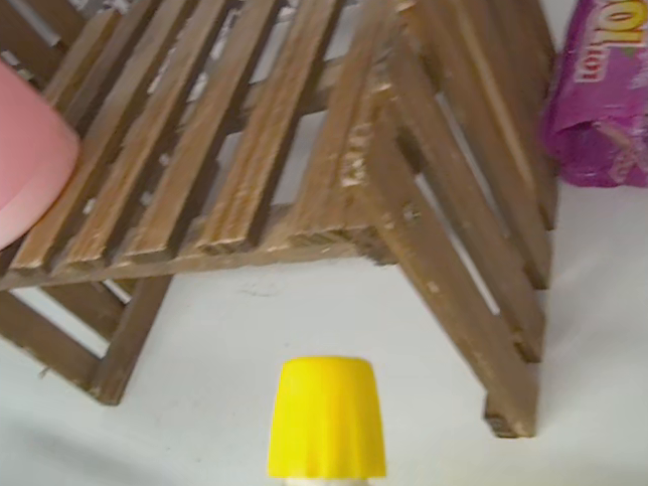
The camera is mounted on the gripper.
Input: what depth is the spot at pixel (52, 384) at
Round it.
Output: I'd say 19 inches.
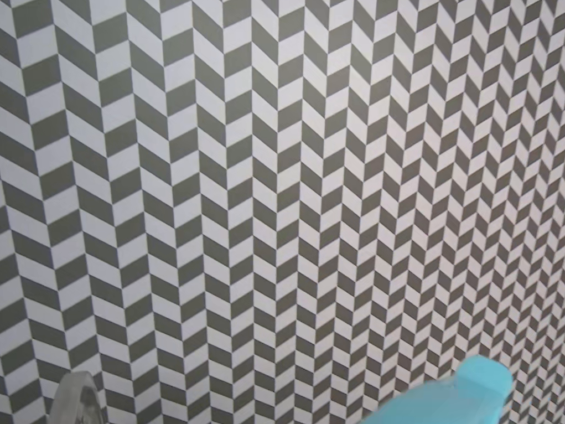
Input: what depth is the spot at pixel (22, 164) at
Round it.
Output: I'd say 16 inches.
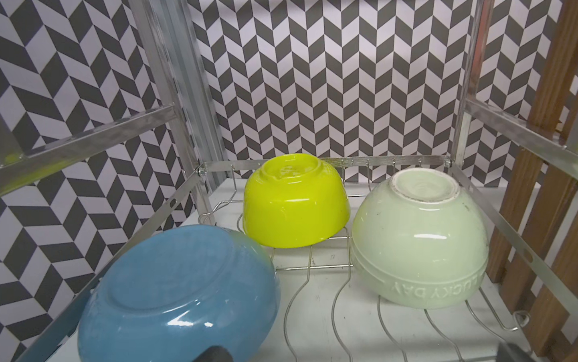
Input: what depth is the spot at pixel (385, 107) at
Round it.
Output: I'd say 16 inches.
